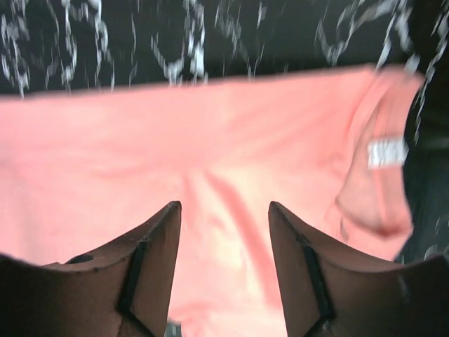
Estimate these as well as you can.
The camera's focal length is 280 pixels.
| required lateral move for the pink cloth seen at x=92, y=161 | left |
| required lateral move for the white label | right |
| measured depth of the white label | 274 mm |
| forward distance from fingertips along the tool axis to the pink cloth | 178 mm |
